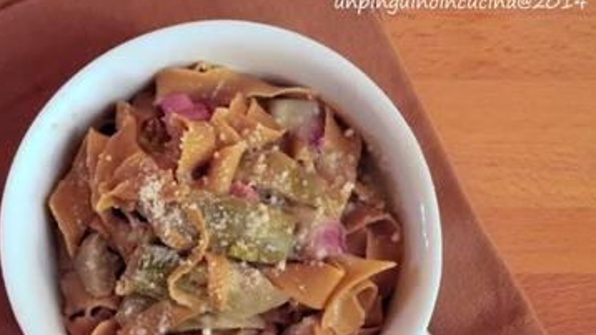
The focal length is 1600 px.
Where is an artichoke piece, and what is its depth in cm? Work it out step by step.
Location: (247, 229)
Opposite edges: (190, 197), (292, 245)
Apparent span = √((292 - 190)² + (245 - 197)²) = 113 px
Physical span ≈ 3.8 cm
Distance = focal length · physical span / apparent span = 1600 · 3.8 / 113 = 53.8 cm
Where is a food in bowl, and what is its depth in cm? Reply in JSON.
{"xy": [225, 247], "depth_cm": 55.0}
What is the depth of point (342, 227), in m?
0.570
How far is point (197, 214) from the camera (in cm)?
54.7
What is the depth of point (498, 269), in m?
0.600
